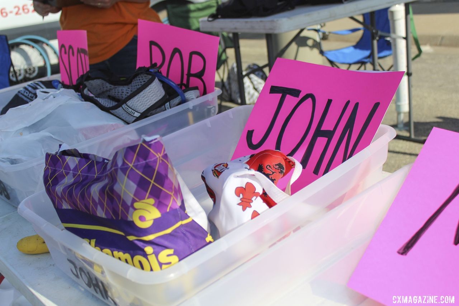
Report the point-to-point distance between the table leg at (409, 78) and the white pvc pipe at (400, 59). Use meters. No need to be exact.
0.2 m
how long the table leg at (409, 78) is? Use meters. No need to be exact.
0.7 m
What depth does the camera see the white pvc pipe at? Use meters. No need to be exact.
3.4 m
